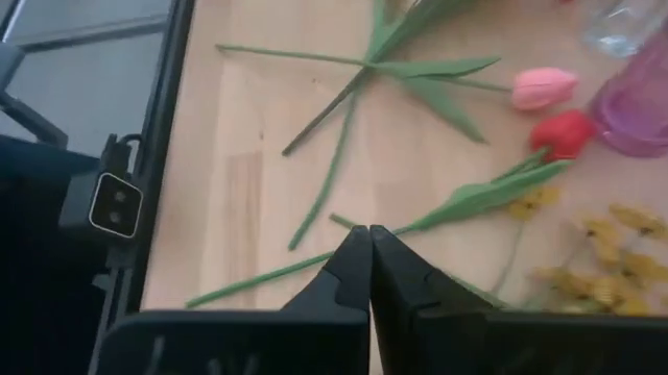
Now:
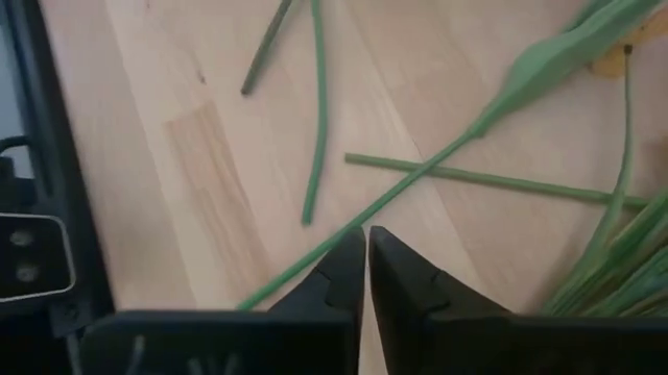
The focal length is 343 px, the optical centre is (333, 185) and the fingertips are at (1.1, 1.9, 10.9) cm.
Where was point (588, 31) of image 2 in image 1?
[495, 186]
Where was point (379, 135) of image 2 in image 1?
[357, 210]
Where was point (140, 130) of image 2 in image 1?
[211, 155]
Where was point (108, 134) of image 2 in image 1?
[190, 151]
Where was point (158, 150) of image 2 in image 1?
[217, 171]
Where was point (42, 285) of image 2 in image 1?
[119, 228]
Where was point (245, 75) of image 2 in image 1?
[288, 143]
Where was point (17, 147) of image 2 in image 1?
[136, 141]
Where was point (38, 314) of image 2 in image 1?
[102, 247]
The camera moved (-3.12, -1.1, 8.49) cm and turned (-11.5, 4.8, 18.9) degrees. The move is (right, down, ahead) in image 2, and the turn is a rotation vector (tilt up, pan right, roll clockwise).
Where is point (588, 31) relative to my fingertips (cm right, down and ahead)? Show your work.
Same point in image 1: (495, 186)
Lens distortion: small
With the camera's turn undone = (495, 186) rotated by (11.5, -4.8, -18.9) degrees = (447, 70)
Shift in x = 447 − 588 = -141 px
Pixels from centre = 447 − 333 = 114 px
Depth = (focal length × move right − pixels from centre × move ahead) / shift = (343 × (-3.12) − 114 × 8.49) / (-141) = (-1070.16 − 967.86) / (-141) = -2038.02 / (-141) = 14.5 cm
Right of the camera = (x − centre x) × depth / focal length = (588 − 333) × 14.5 / 343 = 10.8 cm
Down from the camera = (y − centre y) × depth / focal length = (31 − 185) × 14.5 / 343 = -6.5 cm
Offset = (right, down, depth) − fingertips = (10.8, -6.5, 14.5) − (1.1, 1.9, 10.9) = (9.7, -8.4, 3.6) cm
If I closed now, would that point be between the fingertips? no
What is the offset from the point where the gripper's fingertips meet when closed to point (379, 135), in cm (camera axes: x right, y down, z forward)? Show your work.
Same point in image 1: (357, 210)
Lens distortion: small
With the camera's turn undone = (357, 210) rotated by (11.5, -4.8, -18.9) degrees = (324, 138)
Shift in x = 324 − 379 = -55 px
Pixels from centre = 324 − 333 = -9 px
Depth = (focal length × move right − pixels from centre × move ahead) / shift = (343 × (-3.12) − (-9) × 8.49) / (-55) = (-1070.16 − (-76.41)) / (-55) = -993.75 / (-55) = 18.1 cm
Right of the camera = (x − centre x) × depth / focal length = (379 − 333) × 18.1 / 343 = 2.4 cm
Down from the camera = (y − centre y) × depth / focal length = (135 − 185) × 18.1 / 343 = -2.6 cm
Offset = (right, down, depth) − fingertips = (2.4, -2.6, 18.1) − (1.1, 1.9, 10.9) = (1.3, -4.5, 7.2) cm
If I closed now, would that point be between the fingertips? no
